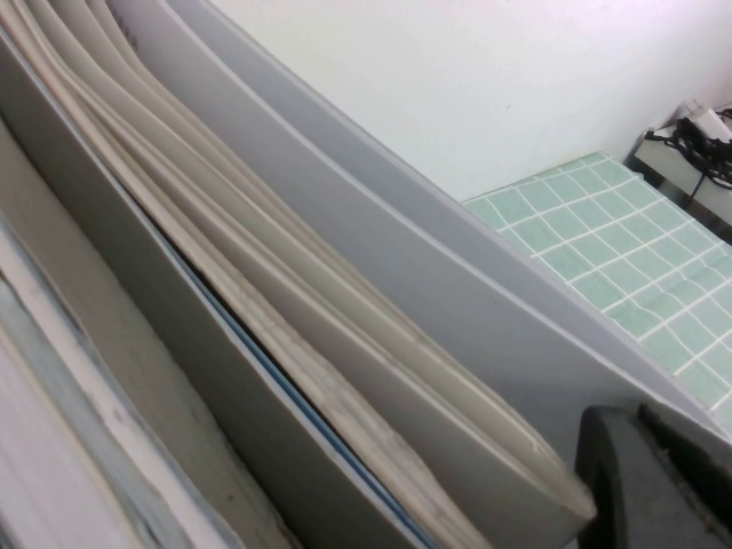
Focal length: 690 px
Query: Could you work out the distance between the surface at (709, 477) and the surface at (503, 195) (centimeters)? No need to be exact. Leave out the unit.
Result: 73
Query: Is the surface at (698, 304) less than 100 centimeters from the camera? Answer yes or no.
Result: Yes.
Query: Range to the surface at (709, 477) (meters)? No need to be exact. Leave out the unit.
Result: 0.09
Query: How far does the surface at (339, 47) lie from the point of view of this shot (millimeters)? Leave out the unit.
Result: 454
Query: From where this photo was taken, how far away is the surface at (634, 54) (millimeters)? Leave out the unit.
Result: 787
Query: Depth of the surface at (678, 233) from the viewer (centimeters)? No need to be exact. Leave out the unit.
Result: 87
